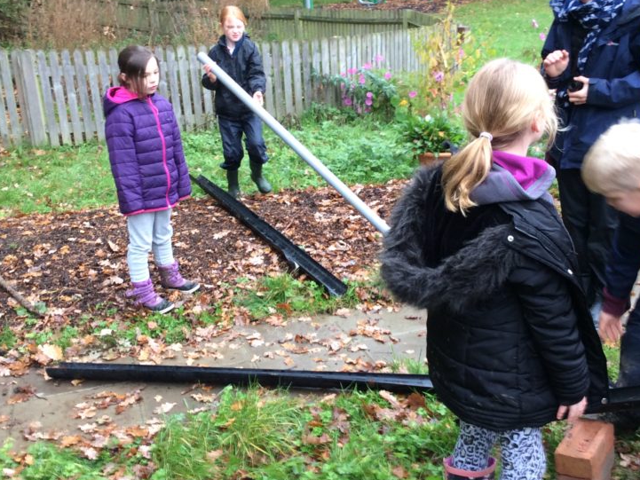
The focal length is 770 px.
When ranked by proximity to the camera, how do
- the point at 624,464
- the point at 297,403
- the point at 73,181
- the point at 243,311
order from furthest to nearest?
the point at 73,181 > the point at 243,311 > the point at 297,403 > the point at 624,464

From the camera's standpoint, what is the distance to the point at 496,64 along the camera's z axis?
2.35 meters

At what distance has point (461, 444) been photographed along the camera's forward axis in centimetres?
267

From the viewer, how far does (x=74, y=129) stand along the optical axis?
10034mm

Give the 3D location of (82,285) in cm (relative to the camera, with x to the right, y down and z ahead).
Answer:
(-166, 31, 543)

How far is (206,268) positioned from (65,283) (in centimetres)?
98

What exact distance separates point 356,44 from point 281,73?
1281mm

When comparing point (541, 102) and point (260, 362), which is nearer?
point (541, 102)

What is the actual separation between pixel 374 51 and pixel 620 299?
8.99 metres

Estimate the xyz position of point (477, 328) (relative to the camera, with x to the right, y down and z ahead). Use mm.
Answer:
(482, 271, 2359)

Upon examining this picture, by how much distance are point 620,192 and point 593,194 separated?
1417 millimetres

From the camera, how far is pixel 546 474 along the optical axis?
3.19 meters

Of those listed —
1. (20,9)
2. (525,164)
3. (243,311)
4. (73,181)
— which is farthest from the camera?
(20,9)

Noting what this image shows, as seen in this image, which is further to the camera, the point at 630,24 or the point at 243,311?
the point at 243,311

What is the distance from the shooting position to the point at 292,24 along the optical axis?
51.4 ft

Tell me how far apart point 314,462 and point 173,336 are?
5.49 feet

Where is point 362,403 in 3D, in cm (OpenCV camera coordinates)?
(21, 79, 378)

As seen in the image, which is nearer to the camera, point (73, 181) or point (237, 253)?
point (237, 253)

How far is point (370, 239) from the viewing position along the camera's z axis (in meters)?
6.06

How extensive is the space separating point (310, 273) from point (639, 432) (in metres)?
2.51

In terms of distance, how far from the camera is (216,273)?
5.56 m

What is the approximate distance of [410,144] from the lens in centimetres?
758

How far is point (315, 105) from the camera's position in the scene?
420 inches
